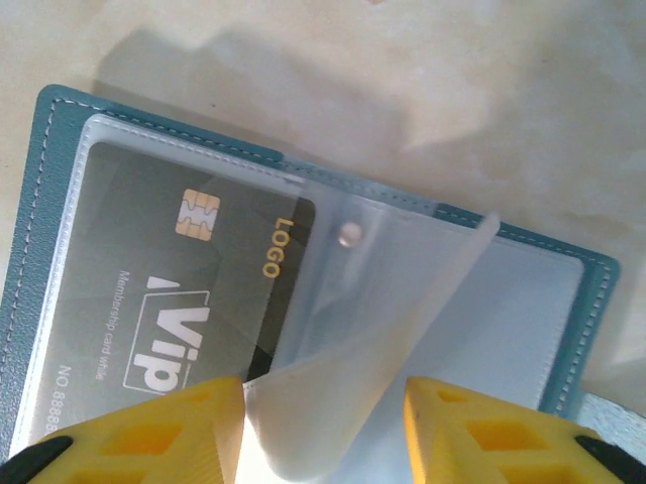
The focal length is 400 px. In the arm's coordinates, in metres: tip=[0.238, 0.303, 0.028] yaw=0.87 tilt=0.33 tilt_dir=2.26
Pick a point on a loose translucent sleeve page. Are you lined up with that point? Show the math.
Loose translucent sleeve page: pixel (394, 334)
Where the gripper would land: (322, 374)
Gap right in the image ≈ 0.019 m
Gap up in the image ≈ 0.010 m
Image right, in the arm's axes = (cos(yaw), sin(yaw)) = (cos(0.87), sin(0.87)) = (0.645, 0.764)
Image up, in the arm's axes = (-sin(yaw), cos(yaw)) = (-0.764, 0.645)
Move = gap right · image right + gap up · image up = 0.019 · (0.645, 0.764) + 0.010 · (-0.764, 0.645) = (0.005, 0.021) m
New position = tip + move = (0.238, 0.303) + (0.005, 0.021) = (0.243, 0.324) m
Length of the move = √(0.005² + 0.021²) = 0.022 m
Lined up (within 0.02 m)? 0.022 ≥ 0.02, so no
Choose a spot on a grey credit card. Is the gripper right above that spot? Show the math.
Grey credit card: pixel (193, 292)
Where the gripper would land: (322, 374)
Gap right in the image ≈ -0.032 m
Gap up in the image ≈ 0.023 m
Image right, in the arm's axes = (cos(yaw), sin(yaw)) = (cos(0.87), sin(0.87)) = (0.645, 0.764)
Image up, in the arm's axes = (-sin(yaw), cos(yaw)) = (-0.764, 0.645)
Move = gap right · image right + gap up · image up = -0.032 · (0.645, 0.764) + 0.023 · (-0.764, 0.645) = (-0.038, -0.010) m
New position = tip + move = (0.238, 0.303) + (-0.038, -0.010) = (0.200, 0.293) m
Length of the move = √((-0.038)² + (-0.010)²) = 0.039 m
Lined up (within 0.02 m)? 0.039 ≥ 0.02, so no
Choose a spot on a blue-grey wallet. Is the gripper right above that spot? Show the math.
Blue-grey wallet: pixel (40, 202)
Where the gripper would land: (322, 374)
Gap right in the image ≈ -0.069 m
Gap up in the image ≈ 0.045 m
Image right, in the arm's axes = (cos(yaw), sin(yaw)) = (cos(0.87), sin(0.87)) = (0.645, 0.764)
Image up, in the arm's axes = (-sin(yaw), cos(yaw)) = (-0.764, 0.645)
Move = gap right · image right + gap up · image up = -0.069 · (0.645, 0.764) + 0.045 · (-0.764, 0.645) = (-0.079, -0.024) m
New position = tip + move = (0.238, 0.303) + (-0.079, -0.024) = (0.159, 0.279) m
Length of the move = √((-0.079)² + (-0.024)²) = 0.083 m
Lined up (within 0.02 m)? 0.083 ≥ 0.02, so no
